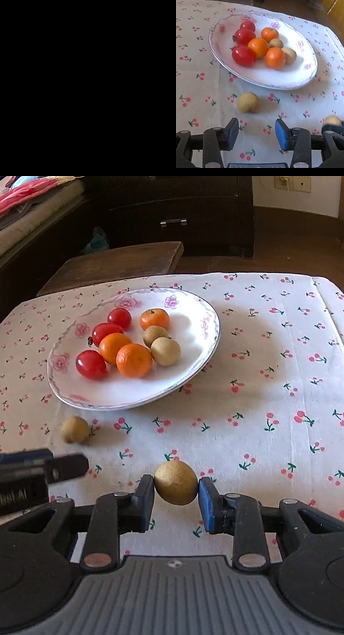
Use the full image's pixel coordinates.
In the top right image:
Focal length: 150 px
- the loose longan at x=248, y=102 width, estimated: 2.8 cm
